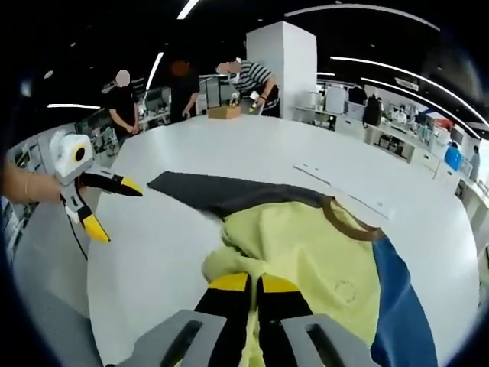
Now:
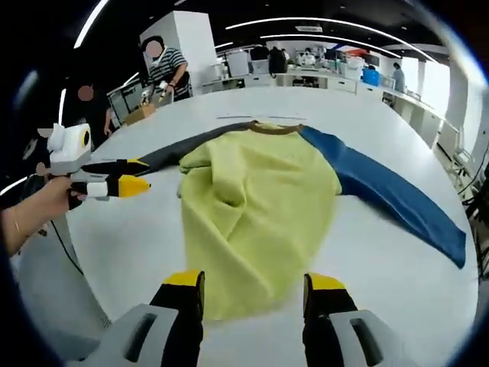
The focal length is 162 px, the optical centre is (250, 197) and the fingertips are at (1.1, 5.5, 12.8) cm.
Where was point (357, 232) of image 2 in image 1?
out of view
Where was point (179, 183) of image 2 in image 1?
[210, 254]
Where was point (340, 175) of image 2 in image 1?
[376, 338]
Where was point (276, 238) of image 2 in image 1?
out of view
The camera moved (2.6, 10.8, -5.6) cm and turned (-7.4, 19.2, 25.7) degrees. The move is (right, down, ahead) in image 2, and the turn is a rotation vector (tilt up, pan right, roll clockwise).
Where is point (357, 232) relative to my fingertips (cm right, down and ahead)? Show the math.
Match in image 1: out of view, so can't triangulate
Depth ≈ 15.3 cm
Right of the camera ≈ 12.2 cm
Down from the camera ≈ 3.9 cm
Offset = (right, down, depth) - fingertips = (12.2, 3.9, 15.3) - (1.1, 5.5, 12.8) = (11.1, -1.6, 2.5) cm
Would closing now pinch that exact spot? no
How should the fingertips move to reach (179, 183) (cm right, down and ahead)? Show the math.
Match in image 1: (210, 254)
Lens distortion: small
Without the rotation = (210, 254) rotated by (7.4, -19.2, -25.7) degrees = (178, 262)
Disparity in y = 262 - 183 = 79 px
Pixels from centre = 262 - 197 = 65 px
Depth = (focal length * move down - pixels from centre * move ahead) / disparity = (162 * 10.8 - 65 * (-5.6)) / 79 = (1749.6 - (-364)) / 79 = 2113.6 / 79 = 26.8 cm
Right of the camera ≈ -12.4 cm
Down from the camera ≈ -2.6 cm
Offset = (right, down, depth) - fingertips = (-12.4, -2.6, 26.8) - (1.1, 5.5, 12.8) = (-13.5, -8.1, 14.0) cm
Would closing now pinch that exact spot? no
